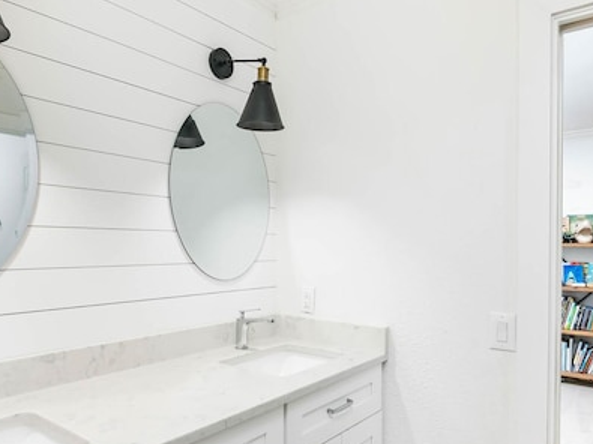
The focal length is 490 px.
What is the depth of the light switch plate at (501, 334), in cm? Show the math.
Edges: (503, 312), (503, 351)
Physical span ≈ 13.3 cm
Span in pixels = 351 - 312 = 39 px
Depth = focal length * physical span / span in pixels = 490 * 13.3 / 39 = 167.1 cm
